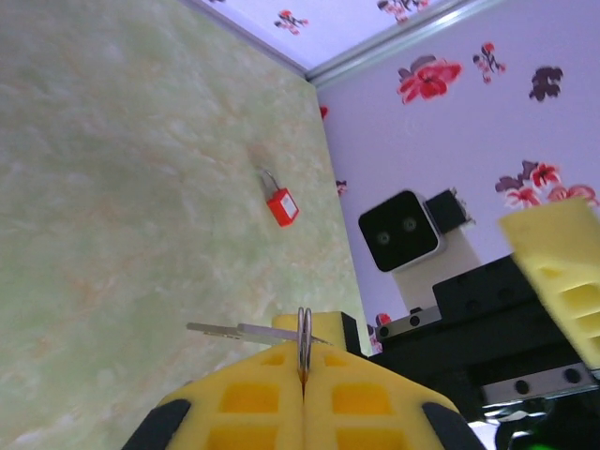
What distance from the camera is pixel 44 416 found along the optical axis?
25.6 centimetres

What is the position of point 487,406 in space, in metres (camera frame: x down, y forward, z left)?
(0.082, 0.165, -0.085)

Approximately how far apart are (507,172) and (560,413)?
516 mm

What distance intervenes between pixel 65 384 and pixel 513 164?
2.262 ft

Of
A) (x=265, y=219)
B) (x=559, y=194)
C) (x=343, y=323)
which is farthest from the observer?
(x=559, y=194)

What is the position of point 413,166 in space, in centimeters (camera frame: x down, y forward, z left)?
(-11.4, 71.9, -22.2)

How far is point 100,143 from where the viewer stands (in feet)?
1.12

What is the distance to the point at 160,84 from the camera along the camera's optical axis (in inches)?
16.52

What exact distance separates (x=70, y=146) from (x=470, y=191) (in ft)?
2.03

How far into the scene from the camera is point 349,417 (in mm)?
60

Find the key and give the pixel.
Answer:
(234, 331)

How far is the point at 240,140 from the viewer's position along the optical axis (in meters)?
0.52

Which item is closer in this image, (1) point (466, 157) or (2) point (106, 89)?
(2) point (106, 89)

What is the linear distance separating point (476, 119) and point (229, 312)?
0.55 meters

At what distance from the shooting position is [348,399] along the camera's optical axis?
0.234 feet

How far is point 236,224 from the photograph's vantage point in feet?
1.55

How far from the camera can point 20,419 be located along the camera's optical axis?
9.66 inches

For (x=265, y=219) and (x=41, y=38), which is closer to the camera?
(x=41, y=38)

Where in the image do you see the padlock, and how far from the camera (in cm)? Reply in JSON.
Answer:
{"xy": [281, 207], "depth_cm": 53.7}
